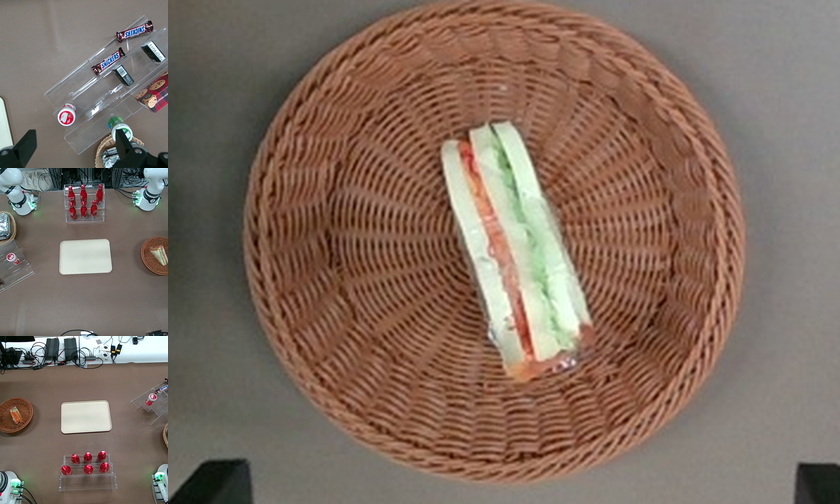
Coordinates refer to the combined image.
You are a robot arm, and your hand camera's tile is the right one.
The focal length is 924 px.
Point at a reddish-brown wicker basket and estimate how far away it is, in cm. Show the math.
Position in the image: (357, 286)
Edge pixels: (245, 240), (743, 240)
Size in the image = 743 - 245 = 498 px
Actual size: about 29.3 cm
Depth = focal length * actual size / size in the image = 924 * 29.3 / 498 = 54.4 cm
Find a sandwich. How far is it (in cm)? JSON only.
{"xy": [515, 253], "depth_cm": 49.6}
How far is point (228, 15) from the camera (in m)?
0.570
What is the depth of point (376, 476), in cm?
62.9
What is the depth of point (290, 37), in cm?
57.1
